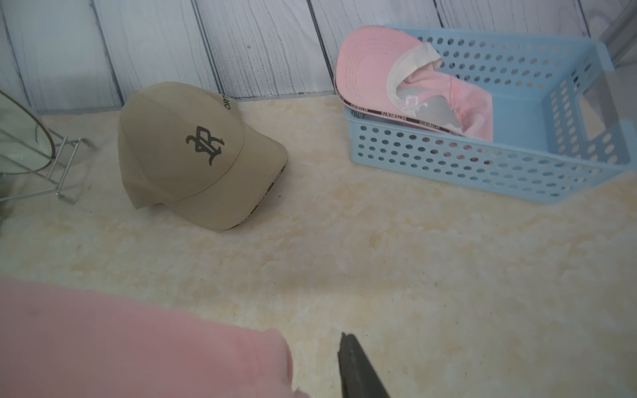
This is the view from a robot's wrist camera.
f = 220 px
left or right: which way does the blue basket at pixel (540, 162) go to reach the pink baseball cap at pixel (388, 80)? left
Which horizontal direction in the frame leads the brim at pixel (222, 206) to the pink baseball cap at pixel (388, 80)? right
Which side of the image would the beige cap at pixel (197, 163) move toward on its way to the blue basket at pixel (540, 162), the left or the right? right
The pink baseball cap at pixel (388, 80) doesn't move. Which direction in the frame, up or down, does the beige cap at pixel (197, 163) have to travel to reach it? up
